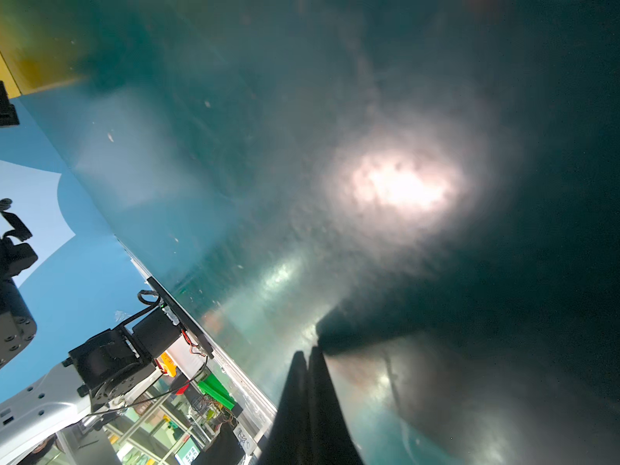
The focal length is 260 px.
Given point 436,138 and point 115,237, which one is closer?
point 436,138

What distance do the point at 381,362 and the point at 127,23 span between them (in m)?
0.104

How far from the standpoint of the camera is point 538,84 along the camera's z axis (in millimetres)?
23

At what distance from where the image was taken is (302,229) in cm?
6.1

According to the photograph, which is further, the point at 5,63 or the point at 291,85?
the point at 5,63

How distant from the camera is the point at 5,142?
0.453 meters

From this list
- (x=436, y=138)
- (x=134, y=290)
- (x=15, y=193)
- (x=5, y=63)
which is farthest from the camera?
(x=134, y=290)

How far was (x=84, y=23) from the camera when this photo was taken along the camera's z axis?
0.257 ft

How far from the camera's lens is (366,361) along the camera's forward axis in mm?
77

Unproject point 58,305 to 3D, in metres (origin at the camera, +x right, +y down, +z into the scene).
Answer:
(-0.572, 0.153, 0.590)

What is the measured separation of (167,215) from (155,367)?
15.26 inches

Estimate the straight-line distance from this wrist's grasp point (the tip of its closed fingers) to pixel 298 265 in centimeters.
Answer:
4.4

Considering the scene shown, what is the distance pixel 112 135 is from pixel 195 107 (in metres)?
0.103

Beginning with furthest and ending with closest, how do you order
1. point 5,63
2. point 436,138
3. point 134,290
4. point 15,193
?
1. point 134,290
2. point 15,193
3. point 5,63
4. point 436,138

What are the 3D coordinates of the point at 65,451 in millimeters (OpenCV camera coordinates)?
(-671, 558, 744)

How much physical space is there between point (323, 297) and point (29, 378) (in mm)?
865

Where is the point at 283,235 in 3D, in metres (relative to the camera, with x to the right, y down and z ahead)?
(-0.007, 0.000, 0.068)

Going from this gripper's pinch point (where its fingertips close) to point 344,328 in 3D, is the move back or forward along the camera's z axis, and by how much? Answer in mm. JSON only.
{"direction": "back", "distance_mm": 24}

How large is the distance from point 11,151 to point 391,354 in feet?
2.365

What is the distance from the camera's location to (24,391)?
12.56 inches

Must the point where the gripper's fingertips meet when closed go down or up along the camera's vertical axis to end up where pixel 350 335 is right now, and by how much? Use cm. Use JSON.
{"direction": "up", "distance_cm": 1.7}

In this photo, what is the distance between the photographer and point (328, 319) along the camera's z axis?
78 mm

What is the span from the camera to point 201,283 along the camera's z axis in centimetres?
18.5

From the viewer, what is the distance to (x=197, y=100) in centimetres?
5.9

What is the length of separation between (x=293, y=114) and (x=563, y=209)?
0.120 ft

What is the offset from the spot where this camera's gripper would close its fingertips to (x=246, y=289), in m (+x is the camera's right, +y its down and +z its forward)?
(-0.024, -0.020, 0.019)

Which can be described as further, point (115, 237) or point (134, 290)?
point (134, 290)
